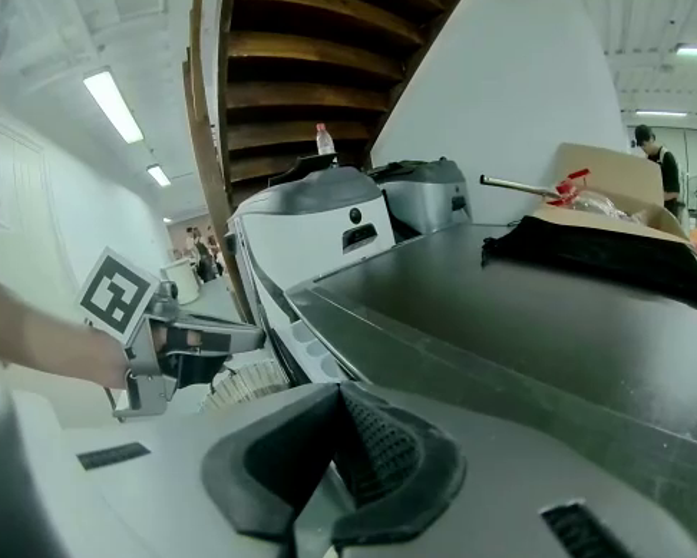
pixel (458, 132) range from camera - 116 centimeters
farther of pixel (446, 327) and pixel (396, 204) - pixel (396, 204)
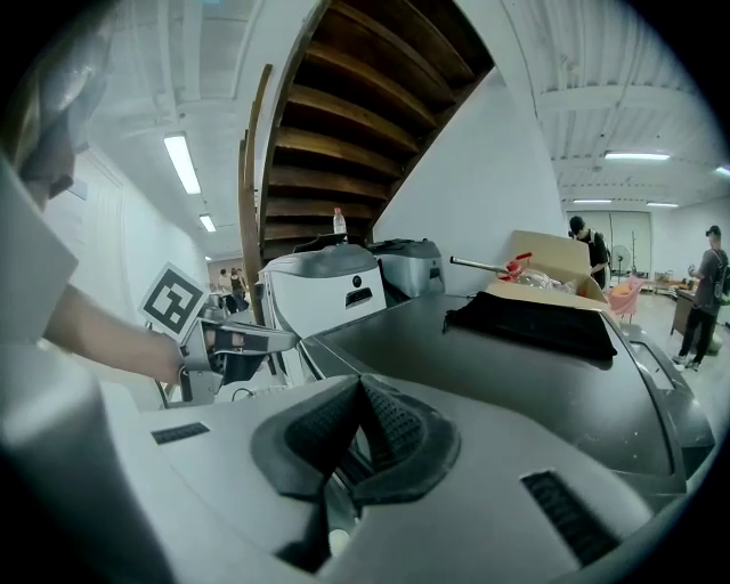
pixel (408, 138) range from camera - 115 centimeters
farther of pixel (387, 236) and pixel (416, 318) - pixel (387, 236)
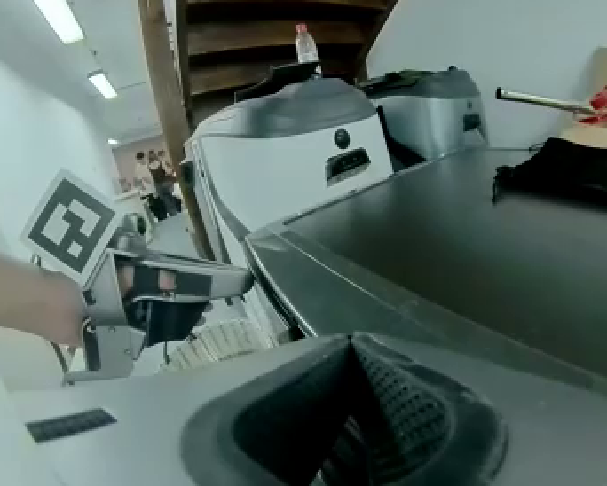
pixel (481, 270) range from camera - 16 centimeters
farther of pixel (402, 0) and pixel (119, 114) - pixel (119, 114)
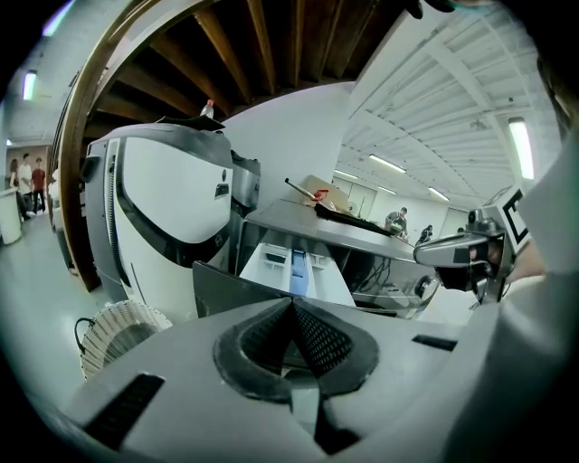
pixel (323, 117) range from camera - 130 centimeters
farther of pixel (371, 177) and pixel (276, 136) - pixel (371, 177)
